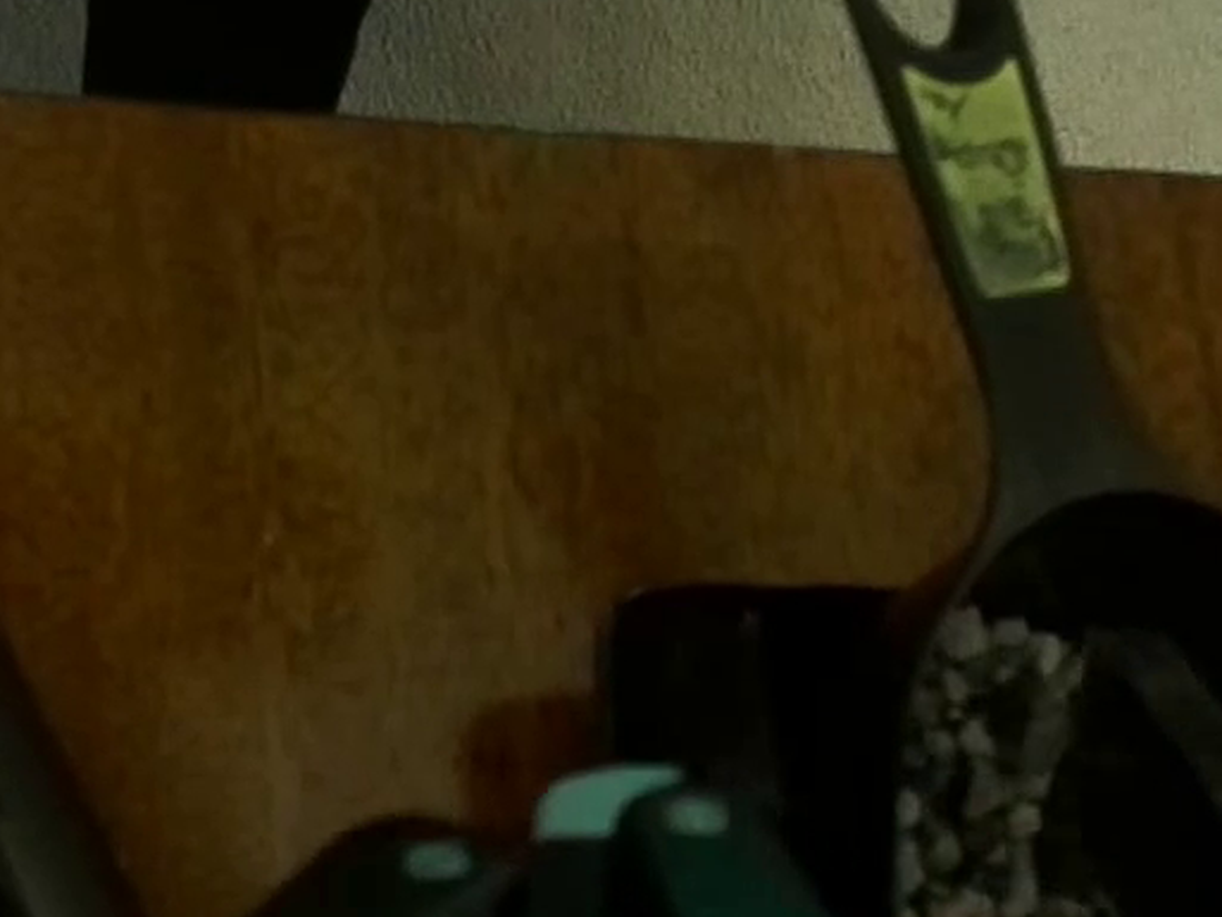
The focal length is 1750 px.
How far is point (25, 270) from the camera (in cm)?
22.5
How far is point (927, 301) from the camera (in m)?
0.27
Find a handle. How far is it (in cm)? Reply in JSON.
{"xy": [1068, 453], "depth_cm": 18.8}
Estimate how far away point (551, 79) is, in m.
1.13
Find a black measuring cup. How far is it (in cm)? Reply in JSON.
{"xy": [1111, 553], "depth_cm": 19.7}
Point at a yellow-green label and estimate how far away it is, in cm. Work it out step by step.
Pixel: (973, 120)
Endpoints: (966, 86), (1021, 294)
Apparent size = √((1021 - 966)² + (294 - 86)²) = 215 px
Physical size ≈ 2.3 cm
Depth = focal length · physical size / apparent size = 1750 · 2.3 / 215 = 18.7 cm
